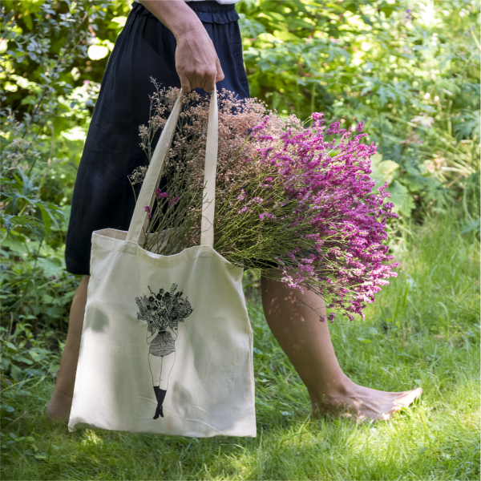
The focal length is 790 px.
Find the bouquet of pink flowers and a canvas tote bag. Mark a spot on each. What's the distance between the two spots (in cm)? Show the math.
Bouquet of pink flowers: at (275, 199), depth ~ 161.4 cm
Canvas tote bag: at (164, 328), depth ~ 156.4 cm
Gap in the image plane ~ 34.2 cm
Depth gap = 161.4 - 156.4 = 5.0 cm
Distance = sqrt(gap in the image plane**2 + depth gap**2) = sqrt(34.2**2 + 5.0**2) = 34.6 cm
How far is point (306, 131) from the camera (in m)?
1.633
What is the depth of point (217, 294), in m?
1.554
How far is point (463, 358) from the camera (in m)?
2.166
